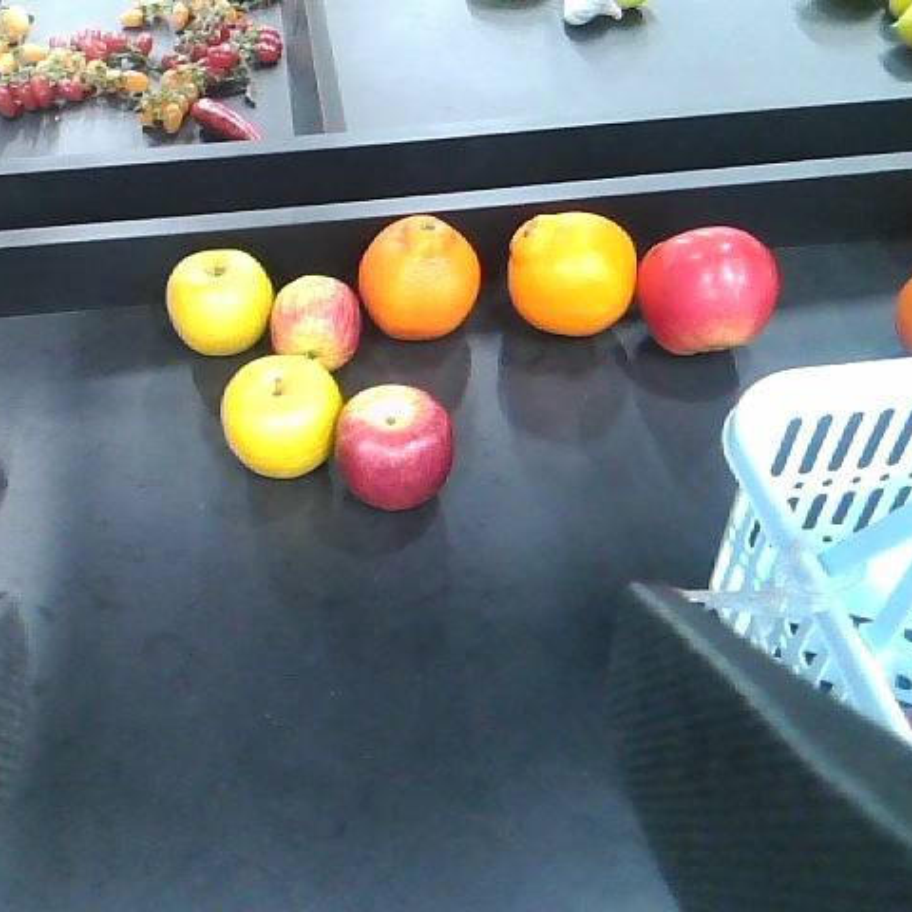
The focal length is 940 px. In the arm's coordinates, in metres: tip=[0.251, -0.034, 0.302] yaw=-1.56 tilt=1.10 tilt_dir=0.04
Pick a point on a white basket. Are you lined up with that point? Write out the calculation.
White basket: at (831, 570)
Spot straight below the gripper: below the image
Gap right in the image ~ 0.200 m
Gap up in the image ~ 0.147 m
Image right, in the arm's axes = (cos(yaw), sin(yaw)) = (cos(-1.56), sin(-1.56)) = (0.011, -1.000)
Image up, in the arm's axes = (-sin(yaw), cos(yaw)) = (1.000, 0.011)
Move = gap right * image right + gap up * image up = 0.200 * (0.011, -1.000) + 0.147 * (1.000, 0.011) = (0.149, -0.198) m
Goal = tip + move = (0.251, -0.034) + (0.149, -0.198) = (0.400, -0.232) m
Distance to move = sqrt(0.149**2 + (-0.198)**2) = 0.248 m
Lined up (within 0.02 m)? 0.248 >= 0.02, so no
